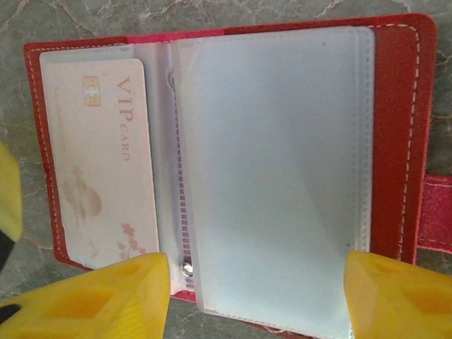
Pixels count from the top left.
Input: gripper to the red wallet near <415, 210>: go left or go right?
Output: Right, as far as I can tell.
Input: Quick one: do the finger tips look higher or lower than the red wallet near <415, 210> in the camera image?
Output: In the camera image, the finger tips appear lower than the red wallet near <415, 210>.
